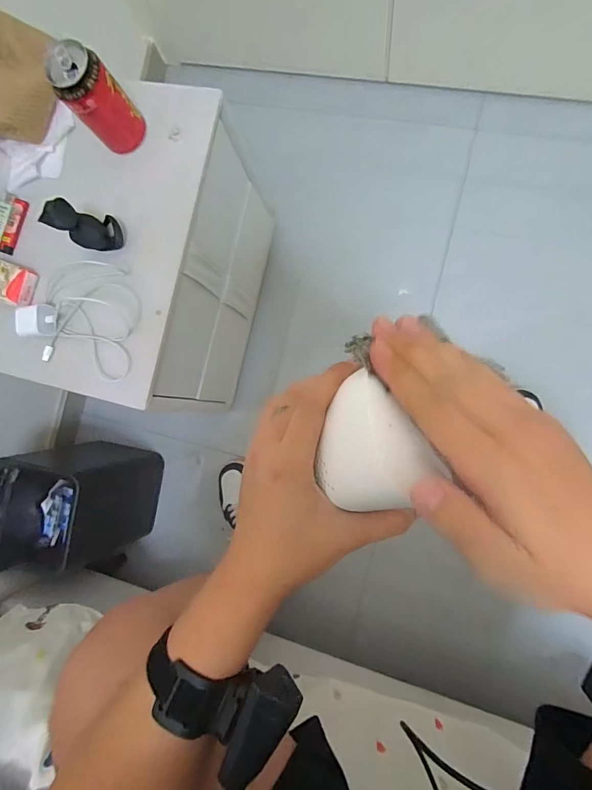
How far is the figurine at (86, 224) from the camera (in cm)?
49.6
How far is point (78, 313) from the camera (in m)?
0.516
